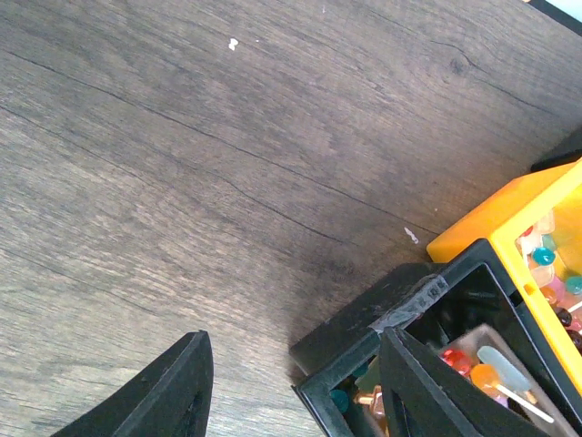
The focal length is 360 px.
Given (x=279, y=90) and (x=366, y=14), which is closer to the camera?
(x=279, y=90)

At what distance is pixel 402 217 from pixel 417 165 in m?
0.04

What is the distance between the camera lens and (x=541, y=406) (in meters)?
0.19

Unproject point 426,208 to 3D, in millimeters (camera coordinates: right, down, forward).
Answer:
(98, -10, 265)

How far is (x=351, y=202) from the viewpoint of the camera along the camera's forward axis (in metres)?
0.25

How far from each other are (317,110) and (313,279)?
118 millimetres

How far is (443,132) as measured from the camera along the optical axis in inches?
10.87

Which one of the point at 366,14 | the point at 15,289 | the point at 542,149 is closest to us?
the point at 15,289

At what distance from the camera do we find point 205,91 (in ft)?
0.77

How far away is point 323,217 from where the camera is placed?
24.5 centimetres

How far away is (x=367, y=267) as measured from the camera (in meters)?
0.25

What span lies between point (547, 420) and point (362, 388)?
0.324 ft

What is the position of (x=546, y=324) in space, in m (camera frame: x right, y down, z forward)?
(0.131, 0.053, 0.183)

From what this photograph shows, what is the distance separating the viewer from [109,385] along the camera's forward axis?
0.665ft

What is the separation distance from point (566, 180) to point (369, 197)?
0.376 feet

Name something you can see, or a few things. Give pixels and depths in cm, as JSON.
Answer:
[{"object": "orange bin", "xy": [505, 228], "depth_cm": 18.4}]

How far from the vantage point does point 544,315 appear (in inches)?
7.20

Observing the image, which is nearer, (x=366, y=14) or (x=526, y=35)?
(x=366, y=14)
